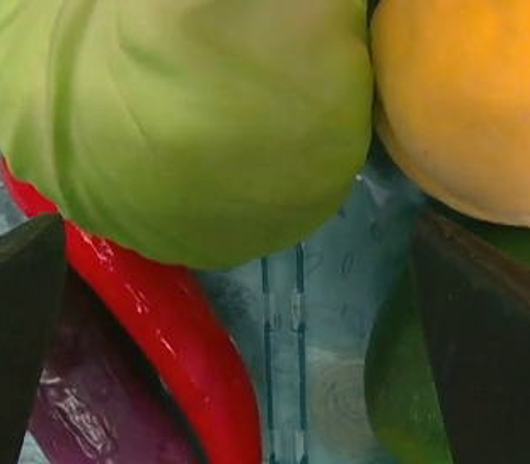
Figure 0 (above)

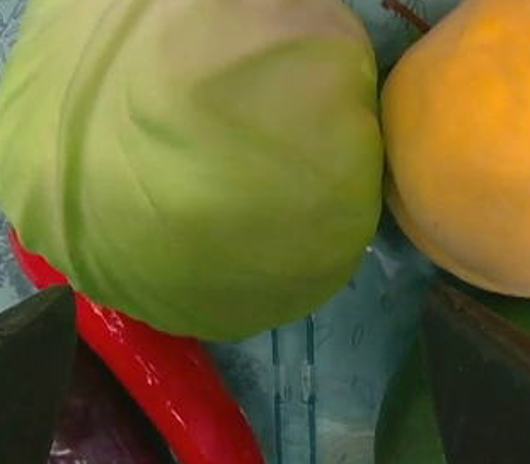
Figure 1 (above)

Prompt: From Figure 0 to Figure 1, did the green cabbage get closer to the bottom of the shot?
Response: yes

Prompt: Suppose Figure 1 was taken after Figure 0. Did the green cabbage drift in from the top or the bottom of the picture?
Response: the top

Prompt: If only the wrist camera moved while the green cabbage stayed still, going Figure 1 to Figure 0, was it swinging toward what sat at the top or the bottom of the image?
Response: the bottom

